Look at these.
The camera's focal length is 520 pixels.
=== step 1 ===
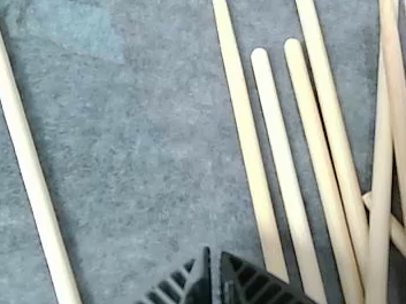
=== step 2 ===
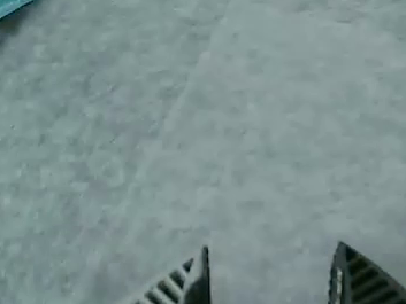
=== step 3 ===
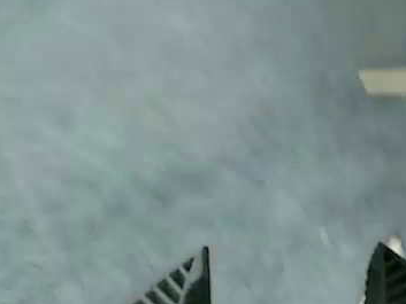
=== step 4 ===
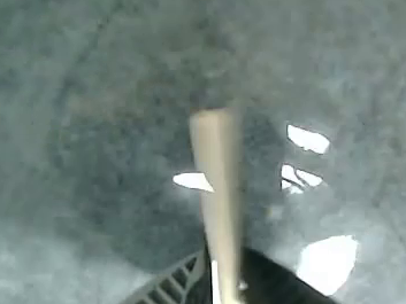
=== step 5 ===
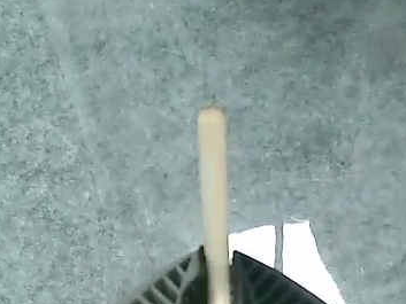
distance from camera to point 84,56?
~22.1 cm

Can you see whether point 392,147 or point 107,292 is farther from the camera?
Point 107,292

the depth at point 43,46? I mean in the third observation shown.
~29.1 cm

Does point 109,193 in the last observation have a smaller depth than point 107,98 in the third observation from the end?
Yes

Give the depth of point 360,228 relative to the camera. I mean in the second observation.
~30.3 cm

